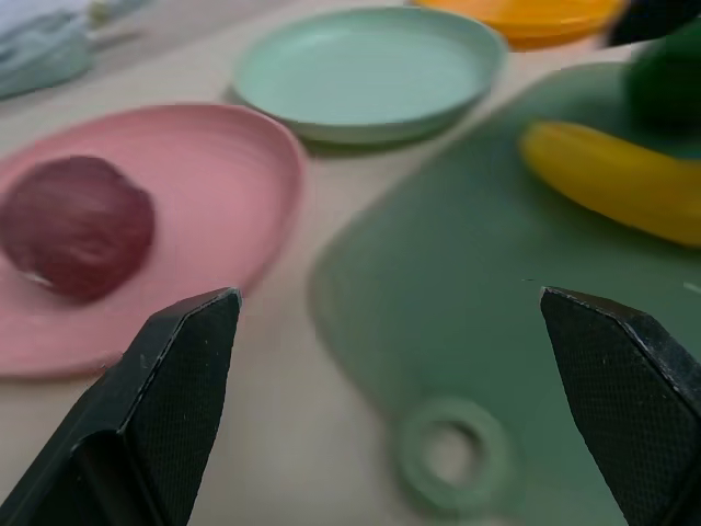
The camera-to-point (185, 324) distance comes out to 7.3 cm.
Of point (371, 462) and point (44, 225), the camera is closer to point (371, 462).
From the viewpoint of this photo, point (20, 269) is 18.6 cm away.
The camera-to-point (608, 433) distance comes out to 7.5 cm.
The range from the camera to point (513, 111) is 27.7 cm.
